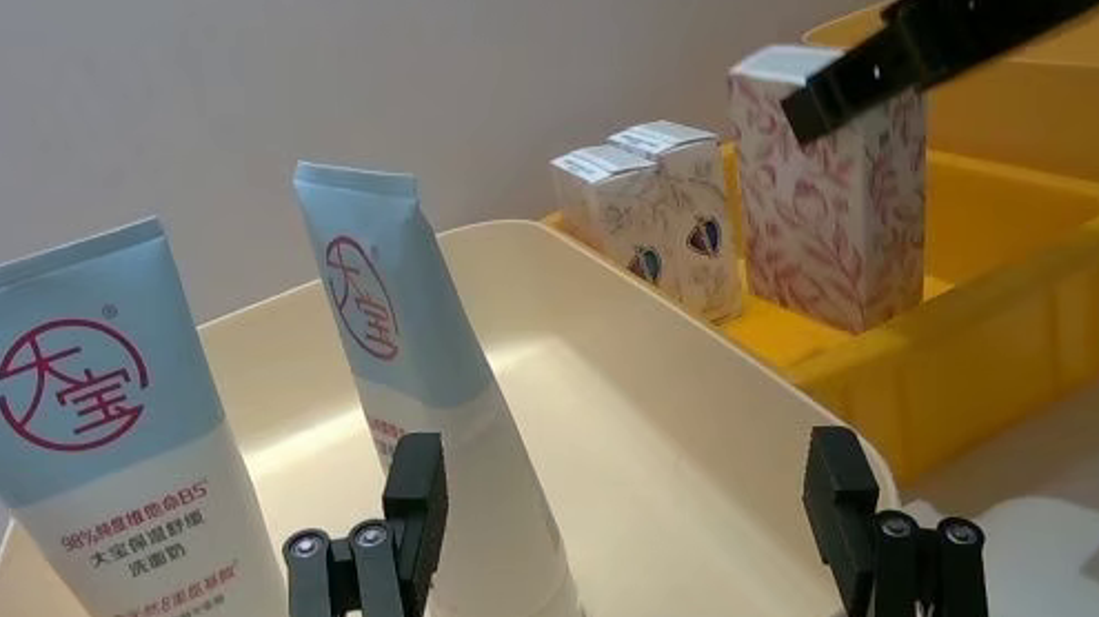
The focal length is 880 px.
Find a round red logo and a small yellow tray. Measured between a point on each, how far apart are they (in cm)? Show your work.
Round red logo: at (74, 378), depth ≈ 24.7 cm
Small yellow tray: at (1015, 322), depth ≈ 31.7 cm
Gap in the image plane ≈ 30.1 cm
Depth gap = 31.7 - 24.7 = 7.0 cm
Straight-line distance = sqrt(gap in the image plane^2 + depth gap^2) = sqrt(30.1^2 + 7.0^2) = 30.9 cm
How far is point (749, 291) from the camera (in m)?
0.48
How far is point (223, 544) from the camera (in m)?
0.27
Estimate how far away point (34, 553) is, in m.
0.31
